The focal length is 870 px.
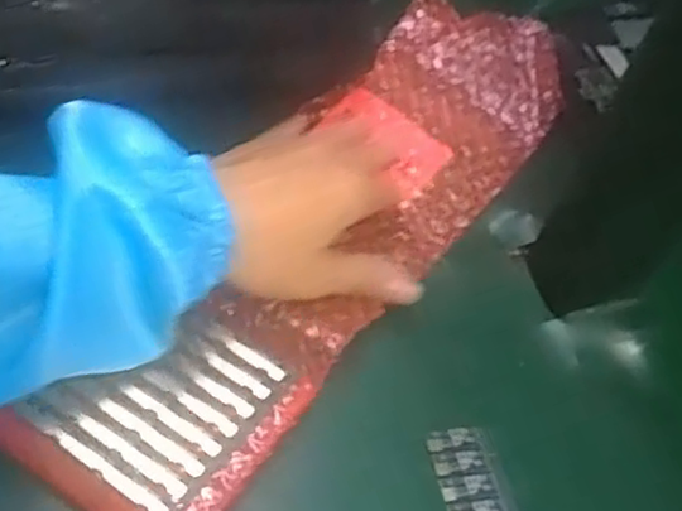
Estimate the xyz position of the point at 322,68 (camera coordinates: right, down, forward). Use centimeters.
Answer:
(-1.2, -10.1, 49.5)

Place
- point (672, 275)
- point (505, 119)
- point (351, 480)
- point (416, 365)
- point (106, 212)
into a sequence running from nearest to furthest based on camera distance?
1. point (106, 212)
2. point (351, 480)
3. point (416, 365)
4. point (672, 275)
5. point (505, 119)

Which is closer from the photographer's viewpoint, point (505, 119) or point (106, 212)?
point (106, 212)

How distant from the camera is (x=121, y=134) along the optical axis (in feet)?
1.195

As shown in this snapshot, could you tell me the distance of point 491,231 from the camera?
19.18 inches

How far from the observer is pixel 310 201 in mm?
407

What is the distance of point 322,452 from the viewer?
0.390 metres

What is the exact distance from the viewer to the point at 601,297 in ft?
1.513

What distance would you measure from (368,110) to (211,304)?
0.521 ft

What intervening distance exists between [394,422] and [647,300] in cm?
14.9

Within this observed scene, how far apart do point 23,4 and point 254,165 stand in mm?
133

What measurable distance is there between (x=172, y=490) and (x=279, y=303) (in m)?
0.111

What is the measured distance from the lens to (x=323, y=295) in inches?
16.81

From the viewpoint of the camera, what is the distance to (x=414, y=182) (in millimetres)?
501

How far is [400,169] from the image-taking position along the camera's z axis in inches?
19.69

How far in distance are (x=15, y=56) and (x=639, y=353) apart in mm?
338

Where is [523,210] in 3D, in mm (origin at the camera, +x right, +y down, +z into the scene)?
(96, -23, 494)

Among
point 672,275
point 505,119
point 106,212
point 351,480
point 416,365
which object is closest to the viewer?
point 106,212

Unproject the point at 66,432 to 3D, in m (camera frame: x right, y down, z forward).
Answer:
(-0.118, 0.076, 0.358)

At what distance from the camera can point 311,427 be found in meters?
0.396

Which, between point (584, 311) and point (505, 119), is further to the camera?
point (505, 119)

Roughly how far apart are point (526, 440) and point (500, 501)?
0.115 ft

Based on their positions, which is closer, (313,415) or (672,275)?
(313,415)
